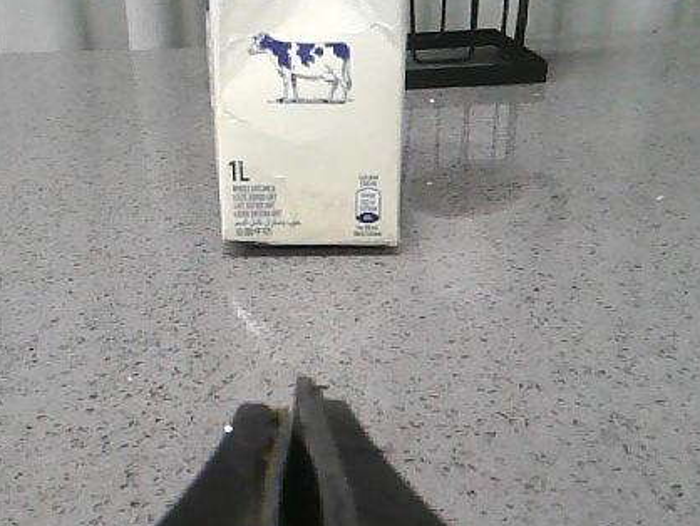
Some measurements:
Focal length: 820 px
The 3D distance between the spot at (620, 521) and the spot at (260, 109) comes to 19.4 cm.
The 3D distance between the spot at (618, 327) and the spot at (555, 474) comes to 8.6 cm.
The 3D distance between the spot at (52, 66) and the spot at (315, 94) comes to 44.5 cm.
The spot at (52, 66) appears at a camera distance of 68.0 cm.
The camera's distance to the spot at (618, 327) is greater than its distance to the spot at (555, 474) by 6.9 cm.
